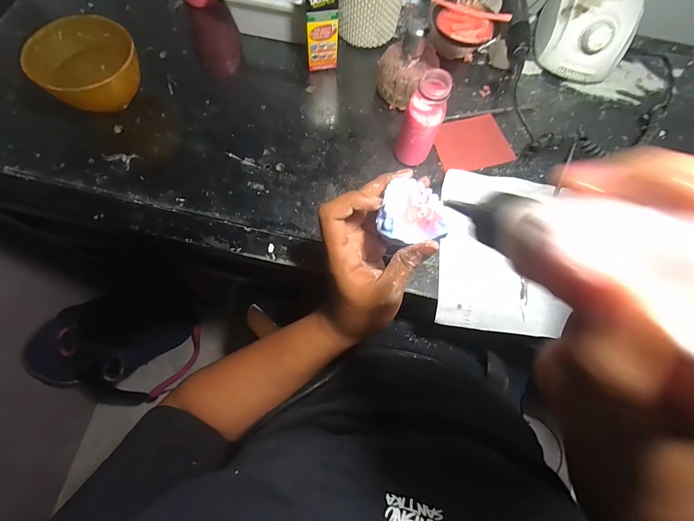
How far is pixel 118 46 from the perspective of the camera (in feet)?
1.208

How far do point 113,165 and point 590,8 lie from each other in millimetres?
616

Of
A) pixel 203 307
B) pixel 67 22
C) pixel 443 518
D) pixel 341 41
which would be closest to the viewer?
pixel 443 518

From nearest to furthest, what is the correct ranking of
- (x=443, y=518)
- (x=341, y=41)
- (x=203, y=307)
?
(x=443, y=518), (x=341, y=41), (x=203, y=307)

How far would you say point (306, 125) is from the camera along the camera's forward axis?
398 mm

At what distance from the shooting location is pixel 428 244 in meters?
0.256

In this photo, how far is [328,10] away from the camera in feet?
1.175

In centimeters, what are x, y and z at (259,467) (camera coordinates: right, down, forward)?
(-6.2, 14.6, 22.4)

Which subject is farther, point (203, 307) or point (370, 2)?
point (203, 307)

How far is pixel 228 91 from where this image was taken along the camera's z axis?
41.0 centimetres

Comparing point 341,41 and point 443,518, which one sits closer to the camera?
point 443,518

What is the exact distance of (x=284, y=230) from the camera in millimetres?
355

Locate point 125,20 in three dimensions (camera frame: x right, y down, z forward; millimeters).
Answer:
(-313, -341, 435)

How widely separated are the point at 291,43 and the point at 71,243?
1.421 feet

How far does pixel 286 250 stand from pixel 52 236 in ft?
1.119

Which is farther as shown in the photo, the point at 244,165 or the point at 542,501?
the point at 244,165

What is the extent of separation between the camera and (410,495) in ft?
0.755

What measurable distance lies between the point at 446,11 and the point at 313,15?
5.85 inches

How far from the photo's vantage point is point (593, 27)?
0.388m

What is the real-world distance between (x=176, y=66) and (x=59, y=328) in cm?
61.0

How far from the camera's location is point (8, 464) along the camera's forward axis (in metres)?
0.567

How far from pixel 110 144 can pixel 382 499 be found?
463 mm

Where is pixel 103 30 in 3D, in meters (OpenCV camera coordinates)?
(-0.284, -0.268, 0.358)
